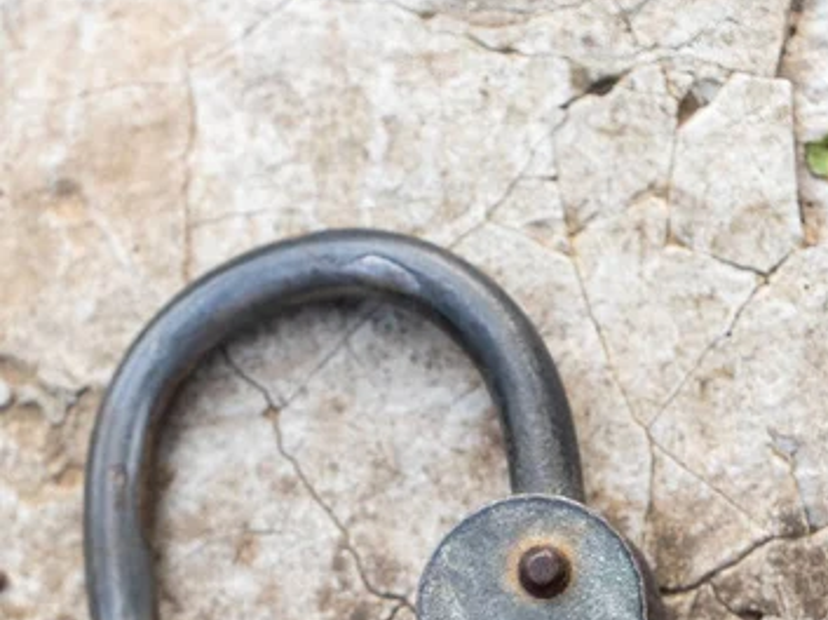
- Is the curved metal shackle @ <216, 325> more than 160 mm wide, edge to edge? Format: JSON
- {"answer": false}
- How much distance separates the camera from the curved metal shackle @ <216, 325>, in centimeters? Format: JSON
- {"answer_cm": 39.9}
